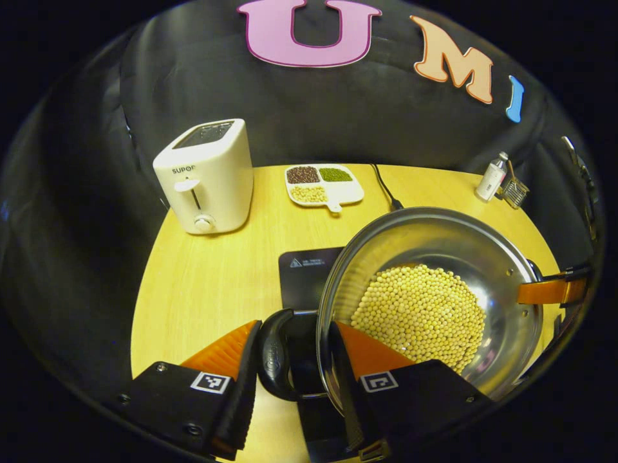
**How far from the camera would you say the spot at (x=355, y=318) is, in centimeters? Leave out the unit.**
18.0

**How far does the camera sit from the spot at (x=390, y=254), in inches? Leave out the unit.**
8.4

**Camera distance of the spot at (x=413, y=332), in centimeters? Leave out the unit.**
16.6

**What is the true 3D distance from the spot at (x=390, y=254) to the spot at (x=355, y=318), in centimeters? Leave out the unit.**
8.6

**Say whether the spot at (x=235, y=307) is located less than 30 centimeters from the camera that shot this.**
yes

